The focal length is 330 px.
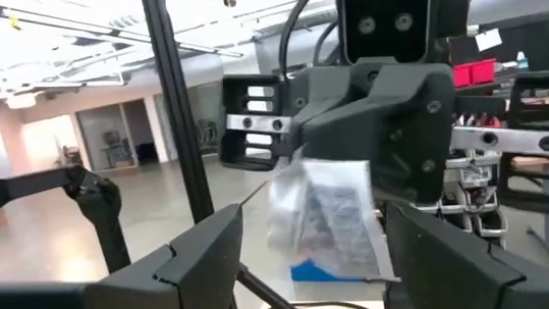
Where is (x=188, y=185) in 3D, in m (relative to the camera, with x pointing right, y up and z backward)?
(-0.164, -0.059, -0.636)

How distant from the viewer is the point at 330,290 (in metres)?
2.18

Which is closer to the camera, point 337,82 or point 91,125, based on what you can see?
point 337,82

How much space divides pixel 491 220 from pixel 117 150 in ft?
18.09

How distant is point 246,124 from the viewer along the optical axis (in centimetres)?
20.4

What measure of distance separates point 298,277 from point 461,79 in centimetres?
168.2

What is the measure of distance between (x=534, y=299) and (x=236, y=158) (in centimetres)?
17.8

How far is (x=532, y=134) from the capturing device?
136 millimetres

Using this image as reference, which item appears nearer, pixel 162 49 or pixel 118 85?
pixel 162 49

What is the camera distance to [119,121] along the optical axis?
18.591 ft

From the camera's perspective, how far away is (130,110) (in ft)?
18.60

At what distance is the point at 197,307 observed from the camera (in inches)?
2.58

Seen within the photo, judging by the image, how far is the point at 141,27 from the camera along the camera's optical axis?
387.6 centimetres

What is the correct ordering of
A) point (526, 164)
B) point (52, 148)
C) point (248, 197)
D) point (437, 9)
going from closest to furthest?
point (526, 164) < point (437, 9) < point (248, 197) < point (52, 148)

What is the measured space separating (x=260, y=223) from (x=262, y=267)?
988 mm

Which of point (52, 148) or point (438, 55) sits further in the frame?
point (52, 148)

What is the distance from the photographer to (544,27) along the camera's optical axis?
381.0cm

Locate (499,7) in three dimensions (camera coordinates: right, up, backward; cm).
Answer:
(288.2, 187.8, -415.0)

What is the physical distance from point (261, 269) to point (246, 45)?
4.24 metres

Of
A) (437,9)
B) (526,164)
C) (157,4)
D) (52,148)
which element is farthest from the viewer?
(52,148)

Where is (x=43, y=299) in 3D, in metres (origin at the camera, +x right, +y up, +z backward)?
(-0.025, -0.015, -0.035)

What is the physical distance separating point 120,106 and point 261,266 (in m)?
4.24

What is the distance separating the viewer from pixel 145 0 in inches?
23.11
